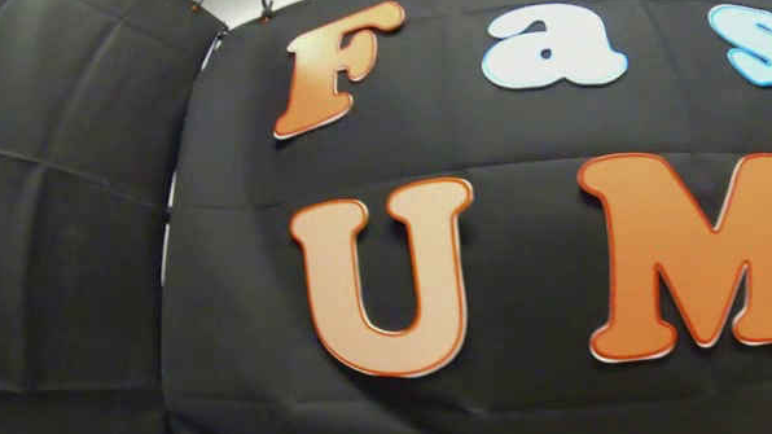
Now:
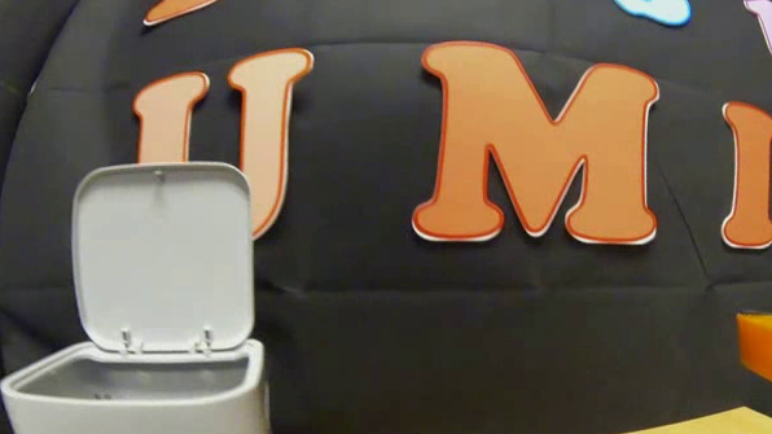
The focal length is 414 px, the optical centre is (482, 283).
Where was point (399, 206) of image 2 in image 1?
[576, 331]
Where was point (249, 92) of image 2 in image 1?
[413, 225]
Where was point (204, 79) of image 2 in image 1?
[361, 207]
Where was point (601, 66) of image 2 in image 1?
[749, 158]
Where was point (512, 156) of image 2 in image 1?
[679, 272]
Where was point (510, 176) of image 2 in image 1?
[680, 292]
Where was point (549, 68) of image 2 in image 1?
[699, 168]
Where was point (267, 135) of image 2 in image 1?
[440, 271]
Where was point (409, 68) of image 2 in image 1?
[567, 187]
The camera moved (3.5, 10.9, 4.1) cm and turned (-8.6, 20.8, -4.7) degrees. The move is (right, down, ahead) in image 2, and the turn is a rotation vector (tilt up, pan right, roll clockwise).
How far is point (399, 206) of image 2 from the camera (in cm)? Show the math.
In image 1: (576, 331)
Lens distortion: too large to triangulate
Estimated depth: about 55.3 cm
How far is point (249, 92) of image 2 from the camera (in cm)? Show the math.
In image 1: (413, 225)
Lens distortion: too large to triangulate
Estimated depth: about 47.9 cm
